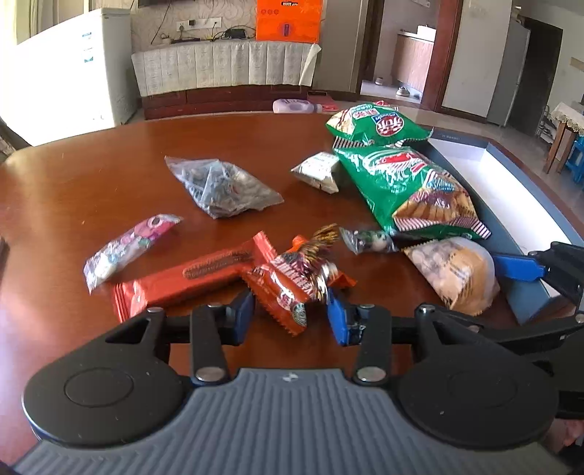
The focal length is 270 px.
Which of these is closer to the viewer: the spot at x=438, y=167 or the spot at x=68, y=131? The spot at x=438, y=167.
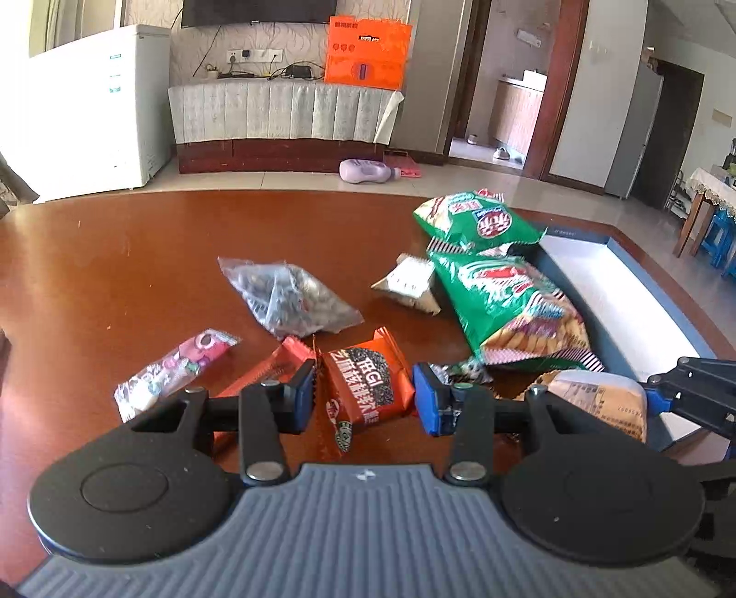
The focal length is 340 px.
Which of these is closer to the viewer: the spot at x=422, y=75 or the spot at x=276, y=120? The spot at x=276, y=120.
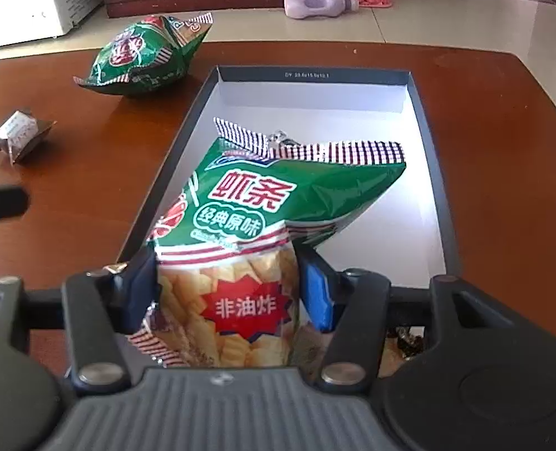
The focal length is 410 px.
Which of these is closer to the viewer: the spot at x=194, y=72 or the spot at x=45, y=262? The spot at x=45, y=262.
